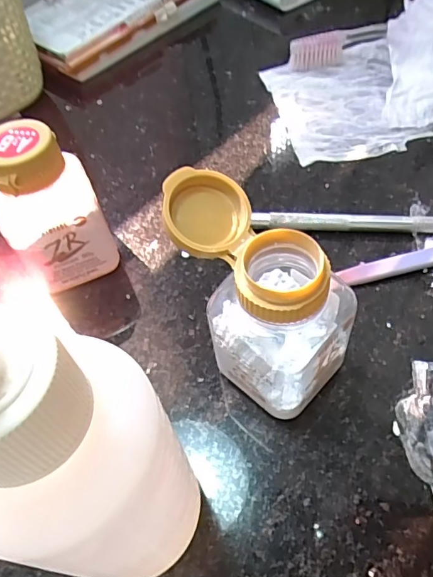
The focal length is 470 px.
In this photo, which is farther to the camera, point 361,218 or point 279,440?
point 361,218

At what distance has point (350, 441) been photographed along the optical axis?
0.175m

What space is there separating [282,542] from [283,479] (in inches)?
0.79

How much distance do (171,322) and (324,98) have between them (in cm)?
18.7

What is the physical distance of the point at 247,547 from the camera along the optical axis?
0.158m

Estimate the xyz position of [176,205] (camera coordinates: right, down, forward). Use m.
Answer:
(-0.013, -0.028, 0.157)

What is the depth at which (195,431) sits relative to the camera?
0.601ft

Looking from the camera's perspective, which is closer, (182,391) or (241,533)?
(241,533)

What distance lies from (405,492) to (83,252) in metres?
0.163

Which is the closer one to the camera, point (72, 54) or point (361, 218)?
point (361, 218)

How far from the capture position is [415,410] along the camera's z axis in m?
0.179

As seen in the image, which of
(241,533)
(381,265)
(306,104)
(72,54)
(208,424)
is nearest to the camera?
(241,533)

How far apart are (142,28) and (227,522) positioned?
1.134ft

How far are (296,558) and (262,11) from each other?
0.399m

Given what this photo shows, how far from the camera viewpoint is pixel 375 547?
154mm

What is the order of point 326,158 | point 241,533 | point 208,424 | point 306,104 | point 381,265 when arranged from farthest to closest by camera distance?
point 306,104 > point 326,158 > point 381,265 > point 208,424 > point 241,533

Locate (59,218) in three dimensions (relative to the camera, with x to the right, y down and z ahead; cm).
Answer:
(-6.6, -2.9, 19.7)

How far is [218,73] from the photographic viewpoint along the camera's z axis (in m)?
0.331

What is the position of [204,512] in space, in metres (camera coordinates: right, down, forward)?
(-0.004, 0.080, 0.166)

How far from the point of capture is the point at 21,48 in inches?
11.69

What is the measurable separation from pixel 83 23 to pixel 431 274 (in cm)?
30.6

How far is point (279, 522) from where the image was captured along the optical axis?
0.162m

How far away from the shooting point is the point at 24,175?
0.181 meters
